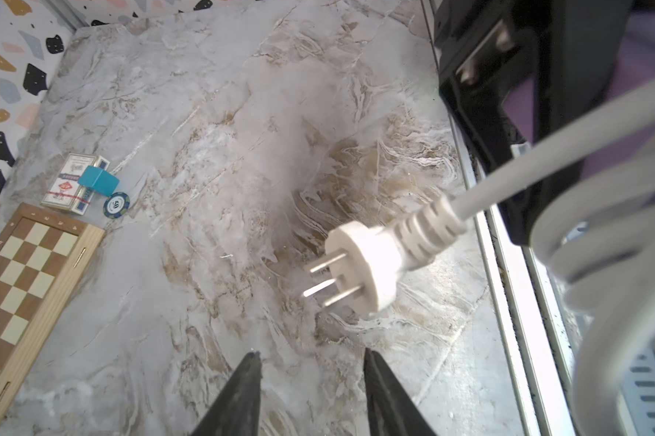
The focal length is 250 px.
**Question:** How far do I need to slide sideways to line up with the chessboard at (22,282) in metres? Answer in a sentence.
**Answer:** The TCP must translate sideways to align with the chessboard, by 0.361 m left.

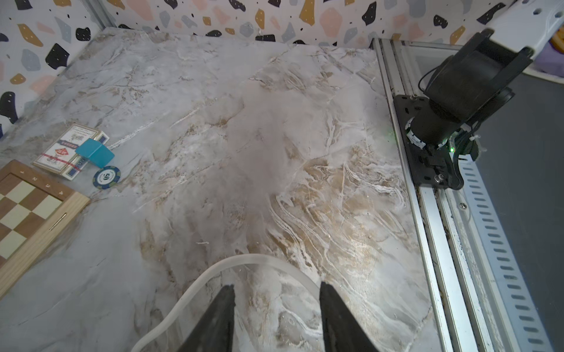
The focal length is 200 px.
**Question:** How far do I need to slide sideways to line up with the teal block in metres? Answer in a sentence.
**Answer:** The TCP must translate sideways to align with the teal block, by 0.292 m left.

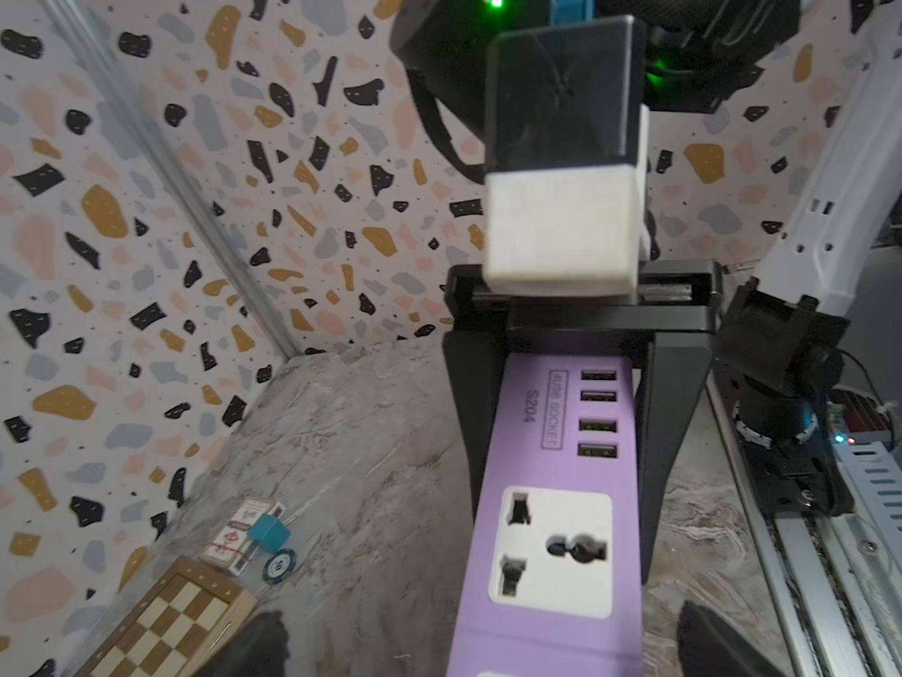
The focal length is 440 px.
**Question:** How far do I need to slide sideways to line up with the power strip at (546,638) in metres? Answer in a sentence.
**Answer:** The TCP must translate sideways to align with the power strip at (546,638), by 0.015 m right.

